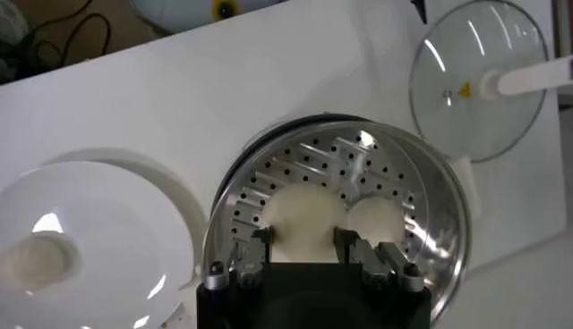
In this image, the depth of the steamer floor at column 416, row 184 is roughly 37.9cm.
The estimated distance from the steamer floor at column 416, row 184 to point column 538, row 162 is 42.2cm.
For point column 279, row 272 versus point column 244, row 193, closer to the camera is point column 279, row 272.
Of point column 179, row 44 and point column 524, row 95, the one in front from the camera's view is point column 179, row 44.
Point column 513, row 231 sits 63.0cm from the camera.
As far as I can tell, point column 538, row 162 is 60.9cm from the camera.
Point column 502, row 214 lies at roughly 61.6cm from the camera.
Measured in 3D, the distance from point column 279, row 272 to point column 179, row 44 is 40.9cm.
